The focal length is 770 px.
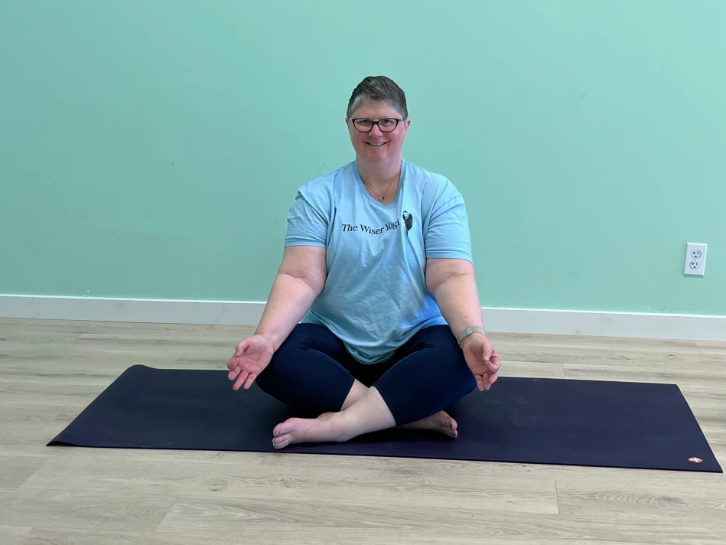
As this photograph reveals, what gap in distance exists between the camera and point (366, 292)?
201cm

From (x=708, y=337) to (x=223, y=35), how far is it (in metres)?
1.98

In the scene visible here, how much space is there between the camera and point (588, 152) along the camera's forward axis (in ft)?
8.55

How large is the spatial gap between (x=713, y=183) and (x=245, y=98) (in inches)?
63.9

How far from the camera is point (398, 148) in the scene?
1.98 metres

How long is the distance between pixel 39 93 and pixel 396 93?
1517 millimetres

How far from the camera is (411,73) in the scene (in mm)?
2594

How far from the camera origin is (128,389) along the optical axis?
219 cm

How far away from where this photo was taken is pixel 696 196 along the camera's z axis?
260 cm

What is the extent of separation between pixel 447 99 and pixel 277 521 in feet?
5.24

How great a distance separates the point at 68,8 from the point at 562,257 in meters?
1.93

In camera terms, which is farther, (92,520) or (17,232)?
(17,232)

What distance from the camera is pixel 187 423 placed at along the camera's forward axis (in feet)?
6.50

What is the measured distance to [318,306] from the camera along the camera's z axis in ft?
6.87

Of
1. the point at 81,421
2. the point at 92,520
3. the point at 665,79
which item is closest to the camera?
the point at 92,520

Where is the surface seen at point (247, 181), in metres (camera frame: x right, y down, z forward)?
(-0.41, -0.32, 2.75)

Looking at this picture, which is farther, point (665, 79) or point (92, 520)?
point (665, 79)

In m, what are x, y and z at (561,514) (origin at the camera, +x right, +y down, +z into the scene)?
(0.40, 0.49, 1.55)

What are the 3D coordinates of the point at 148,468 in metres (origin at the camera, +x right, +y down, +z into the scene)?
(-0.49, 0.45, 1.75)

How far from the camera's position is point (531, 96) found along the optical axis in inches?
102

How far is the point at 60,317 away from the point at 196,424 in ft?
3.97

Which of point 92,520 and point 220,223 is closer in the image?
point 92,520

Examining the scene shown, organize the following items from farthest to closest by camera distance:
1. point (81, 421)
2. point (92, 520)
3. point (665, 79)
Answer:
point (665, 79) > point (81, 421) > point (92, 520)
